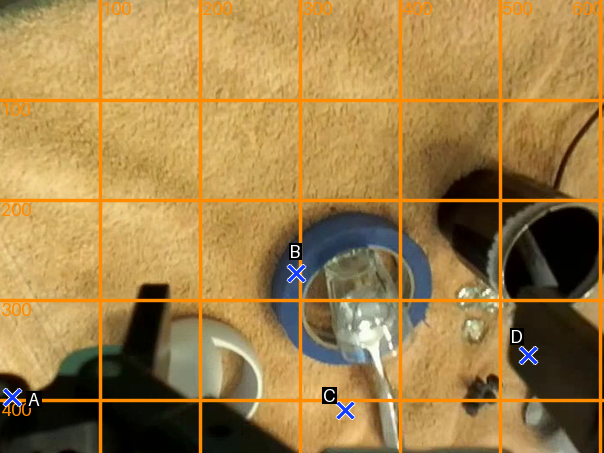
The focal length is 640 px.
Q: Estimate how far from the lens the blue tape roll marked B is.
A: 16.3 inches
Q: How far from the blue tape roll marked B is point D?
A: 10.3 inches
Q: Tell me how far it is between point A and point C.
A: 16.8 inches
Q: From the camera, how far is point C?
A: 19.7 inches
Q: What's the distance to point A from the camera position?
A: 3.9 inches
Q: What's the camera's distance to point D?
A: 6.3 inches
